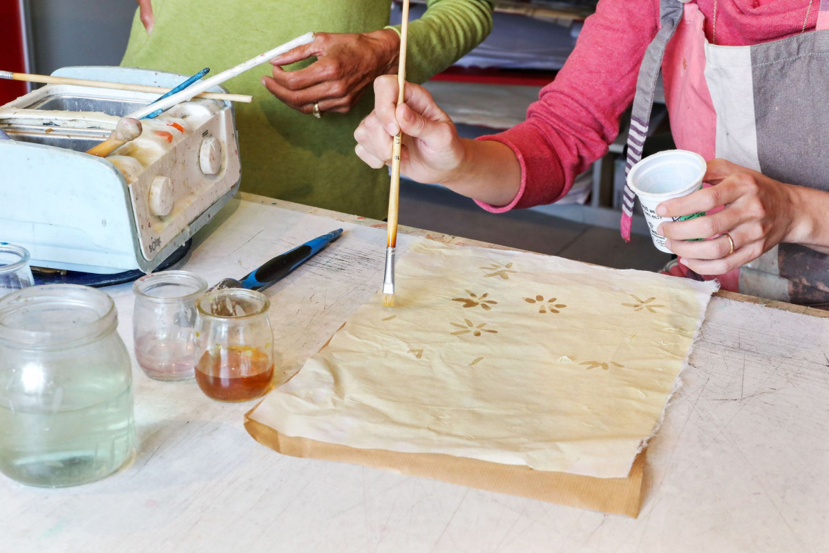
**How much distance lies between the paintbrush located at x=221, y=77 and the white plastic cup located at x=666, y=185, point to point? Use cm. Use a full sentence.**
The 3D distance between the paintbrush located at x=221, y=77 and the white plastic cup located at x=666, y=185 comes to 40.8 cm.

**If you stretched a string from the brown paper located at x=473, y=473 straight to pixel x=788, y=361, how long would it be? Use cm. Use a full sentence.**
A straight line from the brown paper located at x=473, y=473 to pixel x=788, y=361 would be 30.2 cm long.

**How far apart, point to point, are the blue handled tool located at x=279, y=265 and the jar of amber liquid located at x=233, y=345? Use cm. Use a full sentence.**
The blue handled tool located at x=279, y=265 and the jar of amber liquid located at x=233, y=345 sit about 19.0 cm from each other.

